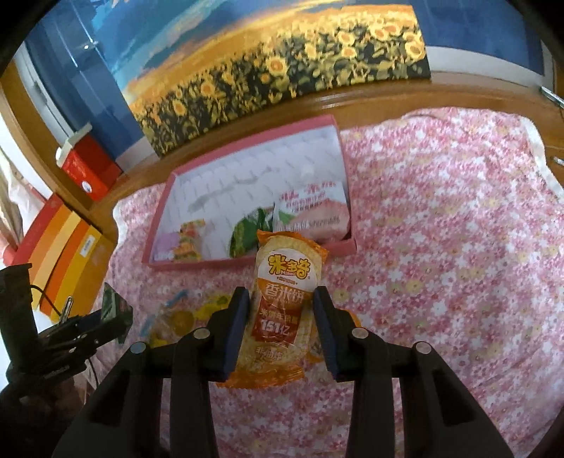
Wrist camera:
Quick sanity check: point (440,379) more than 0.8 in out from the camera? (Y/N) Y
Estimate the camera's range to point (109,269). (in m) 0.334 m
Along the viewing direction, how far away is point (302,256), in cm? 12.6 cm
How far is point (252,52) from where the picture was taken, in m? 0.217 m
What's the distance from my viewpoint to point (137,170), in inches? 15.9 in
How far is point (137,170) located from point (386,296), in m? 0.527 m
